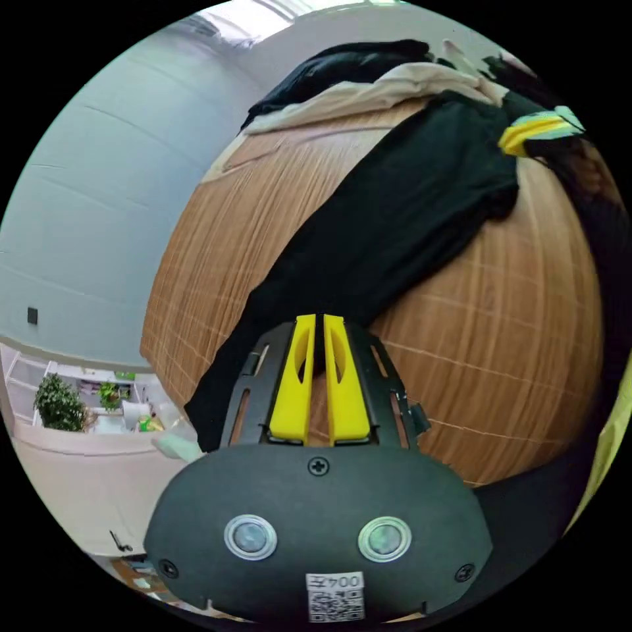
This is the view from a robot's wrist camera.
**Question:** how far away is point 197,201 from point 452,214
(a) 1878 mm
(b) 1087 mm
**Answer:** b

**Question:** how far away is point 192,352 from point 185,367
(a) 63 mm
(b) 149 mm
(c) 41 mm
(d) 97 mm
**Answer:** a

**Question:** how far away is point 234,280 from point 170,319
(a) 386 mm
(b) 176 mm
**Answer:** a

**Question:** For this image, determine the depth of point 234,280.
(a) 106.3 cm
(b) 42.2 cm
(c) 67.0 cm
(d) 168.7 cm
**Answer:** b

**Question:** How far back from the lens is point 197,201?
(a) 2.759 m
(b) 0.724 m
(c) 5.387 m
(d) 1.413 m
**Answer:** b

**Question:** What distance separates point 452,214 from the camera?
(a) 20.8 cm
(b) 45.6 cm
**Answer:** a

